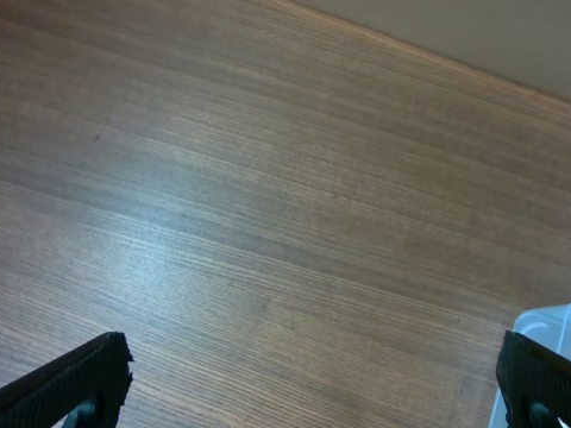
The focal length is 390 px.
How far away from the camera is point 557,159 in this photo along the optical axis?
346 millimetres

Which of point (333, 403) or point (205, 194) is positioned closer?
point (333, 403)

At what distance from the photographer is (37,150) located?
1.151 feet

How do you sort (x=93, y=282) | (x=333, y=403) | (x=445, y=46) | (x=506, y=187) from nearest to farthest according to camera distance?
1. (x=333, y=403)
2. (x=93, y=282)
3. (x=506, y=187)
4. (x=445, y=46)

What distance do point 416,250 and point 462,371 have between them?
0.102 m

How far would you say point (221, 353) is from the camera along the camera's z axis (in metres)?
0.300

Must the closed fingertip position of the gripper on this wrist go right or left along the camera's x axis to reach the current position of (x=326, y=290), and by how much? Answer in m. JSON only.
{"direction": "right", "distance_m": 0.027}

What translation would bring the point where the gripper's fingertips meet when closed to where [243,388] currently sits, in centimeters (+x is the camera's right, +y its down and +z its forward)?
(-3.8, 9.7, 19.8)

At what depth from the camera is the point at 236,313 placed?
30.9 centimetres

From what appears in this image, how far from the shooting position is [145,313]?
1.016 ft

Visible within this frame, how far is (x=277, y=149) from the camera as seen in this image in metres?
0.350

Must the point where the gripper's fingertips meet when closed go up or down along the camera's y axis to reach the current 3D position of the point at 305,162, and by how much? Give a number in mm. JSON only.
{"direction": "up", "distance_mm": 80}

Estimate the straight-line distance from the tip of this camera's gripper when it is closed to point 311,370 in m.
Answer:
0.219

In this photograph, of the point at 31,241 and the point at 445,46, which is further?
the point at 445,46

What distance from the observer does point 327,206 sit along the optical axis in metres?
0.334

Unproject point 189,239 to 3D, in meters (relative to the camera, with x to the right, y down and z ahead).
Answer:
(-0.078, 0.021, 0.327)

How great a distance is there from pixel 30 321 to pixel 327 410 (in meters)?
0.236

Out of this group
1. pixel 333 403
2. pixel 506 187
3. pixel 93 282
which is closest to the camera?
pixel 333 403

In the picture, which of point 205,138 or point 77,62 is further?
point 77,62

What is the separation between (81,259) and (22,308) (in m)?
0.054

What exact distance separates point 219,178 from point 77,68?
0.576 feet

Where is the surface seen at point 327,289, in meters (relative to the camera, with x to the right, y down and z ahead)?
(0.035, 0.061, 0.313)

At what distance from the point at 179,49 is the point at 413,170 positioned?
252 millimetres

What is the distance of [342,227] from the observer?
328 millimetres

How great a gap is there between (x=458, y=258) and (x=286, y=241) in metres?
0.148

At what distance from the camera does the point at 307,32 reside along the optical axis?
387mm

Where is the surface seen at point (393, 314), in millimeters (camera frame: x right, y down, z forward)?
(88, 81, 307)
